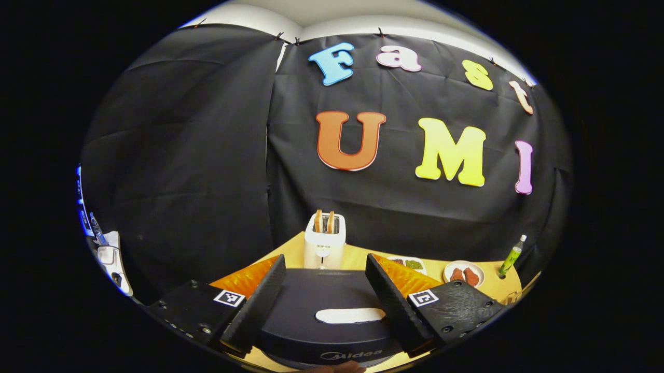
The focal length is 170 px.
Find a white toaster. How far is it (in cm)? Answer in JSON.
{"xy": [324, 243], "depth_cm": 40.1}
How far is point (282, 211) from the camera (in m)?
0.795
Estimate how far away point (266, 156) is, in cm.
75.3
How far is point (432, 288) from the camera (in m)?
0.066
